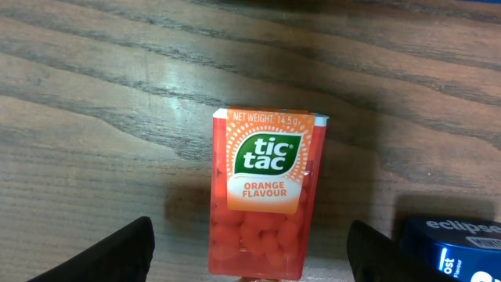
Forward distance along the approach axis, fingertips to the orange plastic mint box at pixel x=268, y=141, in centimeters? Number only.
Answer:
0.5
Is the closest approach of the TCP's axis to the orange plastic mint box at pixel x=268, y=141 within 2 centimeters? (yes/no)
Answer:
no
